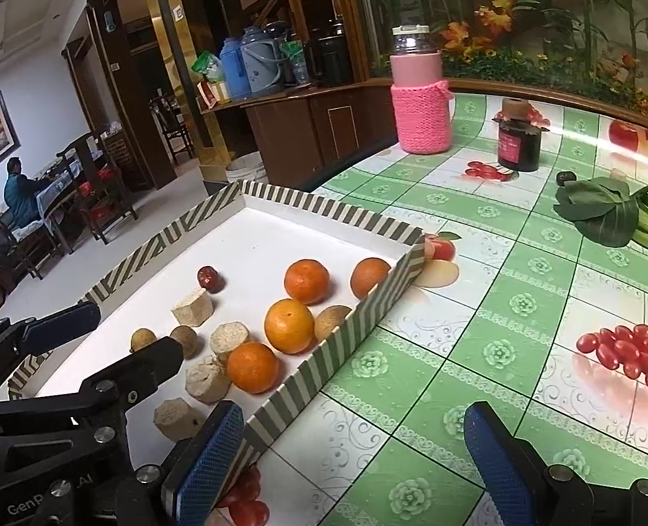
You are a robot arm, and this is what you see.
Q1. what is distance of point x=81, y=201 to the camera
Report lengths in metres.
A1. about 2.483 metres

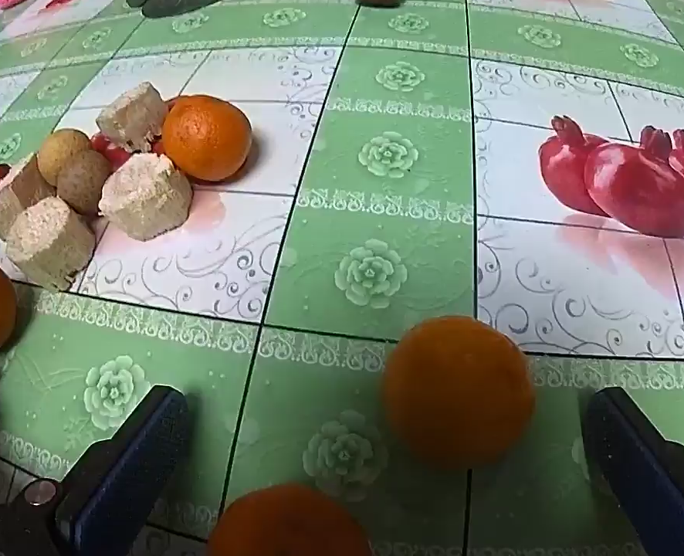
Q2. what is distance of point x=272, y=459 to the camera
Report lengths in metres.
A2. about 0.110 metres

